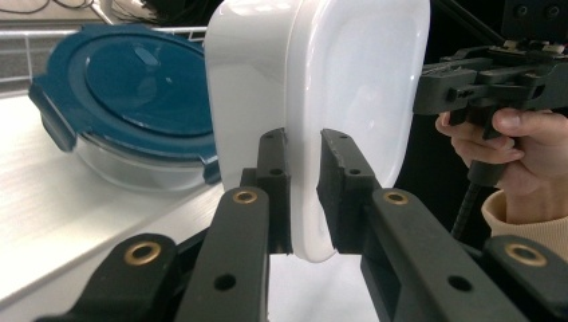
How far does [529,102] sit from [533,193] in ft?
0.373

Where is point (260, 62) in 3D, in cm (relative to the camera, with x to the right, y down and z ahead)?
(-0.9, -3.9, 11.5)

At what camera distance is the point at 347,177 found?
7.9 cm

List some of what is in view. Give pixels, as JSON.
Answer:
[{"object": "dark blue clip-on lid", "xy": [141, 86]}]

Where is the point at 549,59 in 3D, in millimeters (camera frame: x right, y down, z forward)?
(177, -68, 193)

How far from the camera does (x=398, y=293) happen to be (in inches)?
2.59

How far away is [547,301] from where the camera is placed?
4.9cm

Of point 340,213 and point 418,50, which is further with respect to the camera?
point 418,50

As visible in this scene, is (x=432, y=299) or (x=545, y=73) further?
(x=545, y=73)

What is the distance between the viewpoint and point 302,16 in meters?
0.101

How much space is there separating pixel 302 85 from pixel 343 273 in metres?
0.499

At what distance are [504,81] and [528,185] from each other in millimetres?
115

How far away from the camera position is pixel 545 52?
0.198 metres

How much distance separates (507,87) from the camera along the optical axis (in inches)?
6.83

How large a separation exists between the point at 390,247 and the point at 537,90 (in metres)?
0.187

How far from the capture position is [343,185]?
0.080 m

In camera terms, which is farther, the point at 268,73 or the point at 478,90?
the point at 478,90

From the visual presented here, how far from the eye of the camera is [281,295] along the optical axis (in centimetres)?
44.9
